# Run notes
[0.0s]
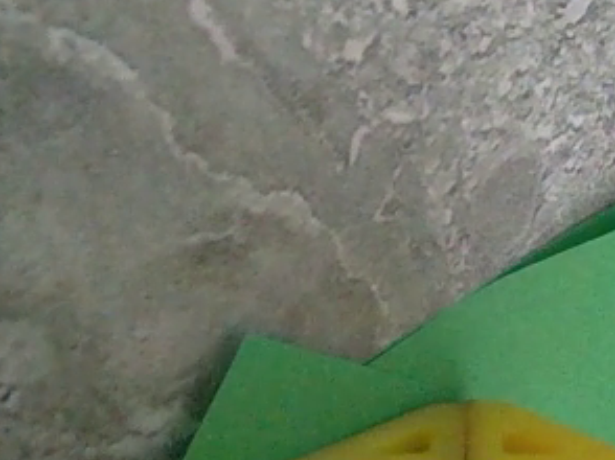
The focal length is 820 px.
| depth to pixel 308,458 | 81 millimetres |
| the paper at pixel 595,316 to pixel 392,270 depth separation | 22 millimetres |
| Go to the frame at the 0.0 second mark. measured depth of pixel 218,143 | 65 millimetres |
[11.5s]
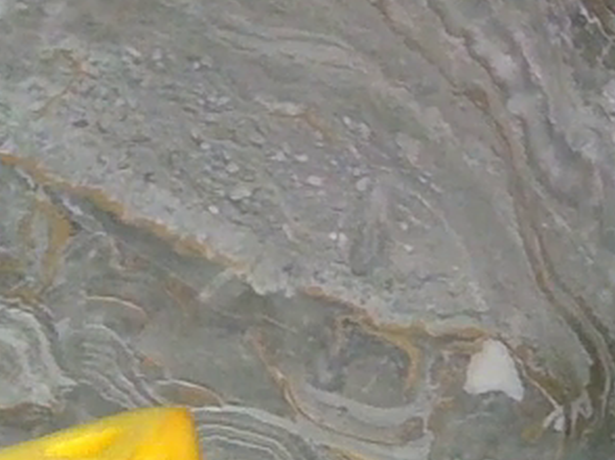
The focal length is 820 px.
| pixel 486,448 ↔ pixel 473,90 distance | 116 millimetres |
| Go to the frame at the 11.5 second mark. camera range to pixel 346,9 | 263 millimetres |
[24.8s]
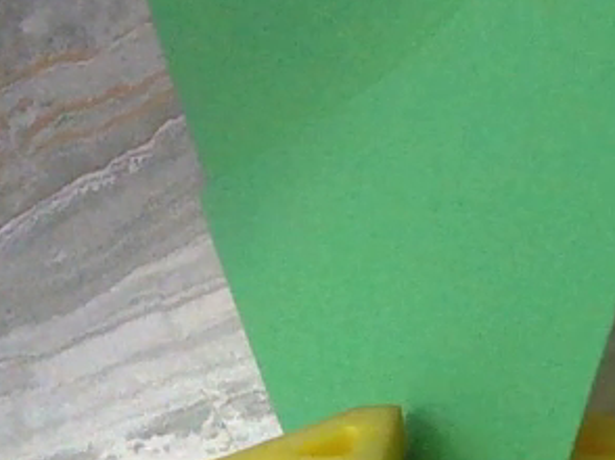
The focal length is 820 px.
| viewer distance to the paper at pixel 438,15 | 99 millimetres |
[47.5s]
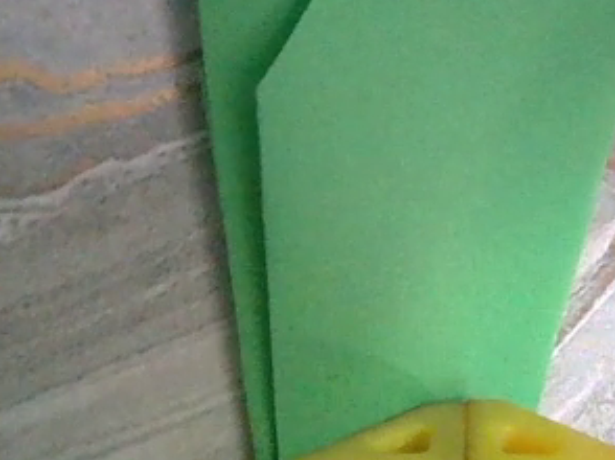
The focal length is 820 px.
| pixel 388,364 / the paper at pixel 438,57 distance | 31 millimetres |
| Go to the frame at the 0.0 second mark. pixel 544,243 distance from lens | 93 millimetres |
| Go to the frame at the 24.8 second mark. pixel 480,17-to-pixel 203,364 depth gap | 26 millimetres |
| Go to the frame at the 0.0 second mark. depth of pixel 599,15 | 85 millimetres |
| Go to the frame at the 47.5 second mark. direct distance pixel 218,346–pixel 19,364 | 16 millimetres |
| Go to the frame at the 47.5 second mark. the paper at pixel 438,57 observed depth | 74 millimetres |
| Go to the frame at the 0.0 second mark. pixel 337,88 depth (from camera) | 69 millimetres |
